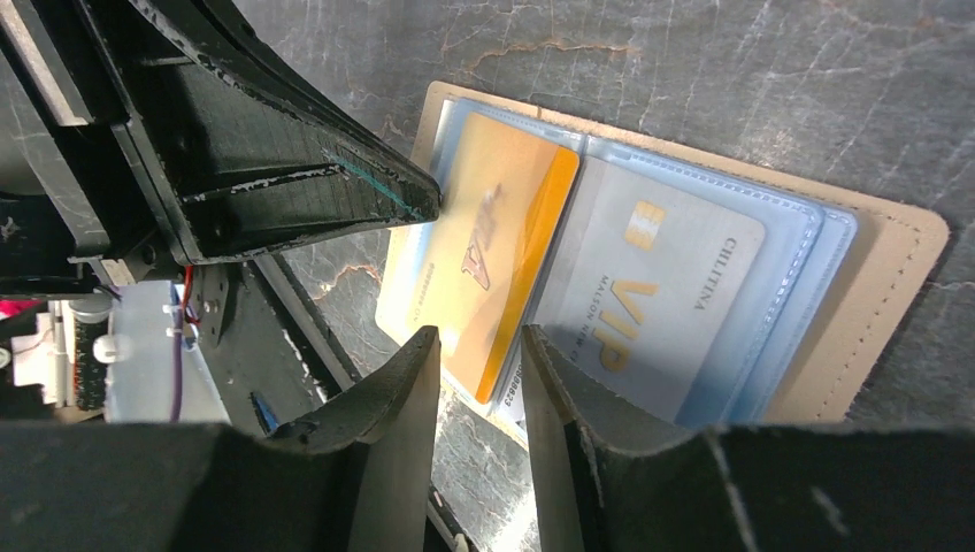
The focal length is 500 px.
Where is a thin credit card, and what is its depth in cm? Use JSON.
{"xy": [658, 250], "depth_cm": 12.3}
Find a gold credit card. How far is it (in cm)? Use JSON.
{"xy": [513, 171], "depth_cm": 15.9}
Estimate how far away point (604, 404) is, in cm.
8.6
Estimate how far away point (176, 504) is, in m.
0.031
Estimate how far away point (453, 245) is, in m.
0.181
